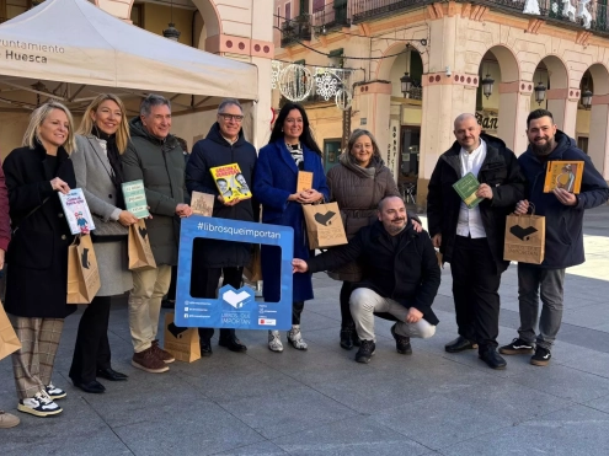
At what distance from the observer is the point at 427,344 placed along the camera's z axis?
529cm

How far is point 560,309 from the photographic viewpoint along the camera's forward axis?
4.79 metres

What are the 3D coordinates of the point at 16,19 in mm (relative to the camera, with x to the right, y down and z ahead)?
(-2655, -1930, 5369)

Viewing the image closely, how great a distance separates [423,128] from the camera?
1936 cm

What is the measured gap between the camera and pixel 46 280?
338 centimetres

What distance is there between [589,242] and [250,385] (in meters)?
11.2

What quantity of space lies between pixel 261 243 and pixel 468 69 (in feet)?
54.4

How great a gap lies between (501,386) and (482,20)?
690 inches

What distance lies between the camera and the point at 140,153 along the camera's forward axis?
13.3 feet

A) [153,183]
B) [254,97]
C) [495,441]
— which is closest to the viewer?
[495,441]

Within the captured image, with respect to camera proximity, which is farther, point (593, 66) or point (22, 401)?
point (593, 66)

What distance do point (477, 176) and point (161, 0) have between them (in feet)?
30.3

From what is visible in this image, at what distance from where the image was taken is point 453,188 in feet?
15.5

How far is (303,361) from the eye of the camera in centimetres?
467

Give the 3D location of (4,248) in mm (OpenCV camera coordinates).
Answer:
(-1585, 111, 3072)

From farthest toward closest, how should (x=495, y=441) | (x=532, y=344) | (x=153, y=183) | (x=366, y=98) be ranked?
(x=366, y=98), (x=532, y=344), (x=153, y=183), (x=495, y=441)

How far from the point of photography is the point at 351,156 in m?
4.84

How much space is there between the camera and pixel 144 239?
3.92m

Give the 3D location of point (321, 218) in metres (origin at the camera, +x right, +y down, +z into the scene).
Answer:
(0.13, -0.07, 4.53)

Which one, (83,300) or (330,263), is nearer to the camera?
(83,300)

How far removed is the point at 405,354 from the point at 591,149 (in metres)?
23.0

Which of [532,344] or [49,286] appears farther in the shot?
[532,344]

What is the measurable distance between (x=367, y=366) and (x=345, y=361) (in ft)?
0.62
